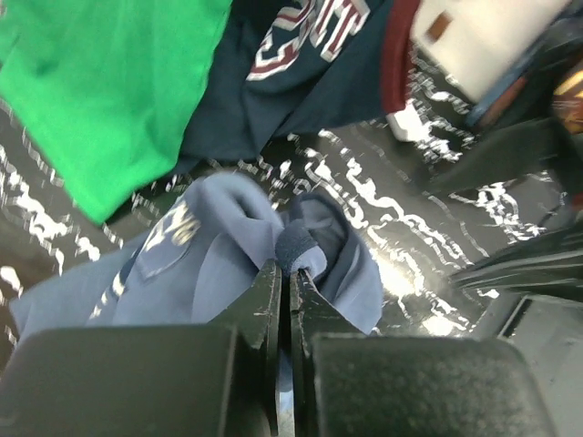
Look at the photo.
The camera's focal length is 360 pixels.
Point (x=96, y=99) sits 38.3 cm from the camera.
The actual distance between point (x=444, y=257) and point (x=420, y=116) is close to 21.3 cm.
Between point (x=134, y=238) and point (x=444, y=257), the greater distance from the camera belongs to point (x=444, y=257).
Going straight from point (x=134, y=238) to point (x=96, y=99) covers 16.0 cm.
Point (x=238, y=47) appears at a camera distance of 40.5 cm.
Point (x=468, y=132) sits 51.5 cm from the camera.
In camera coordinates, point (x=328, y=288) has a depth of 35.5 cm.
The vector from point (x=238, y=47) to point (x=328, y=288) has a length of 28.8 cm.
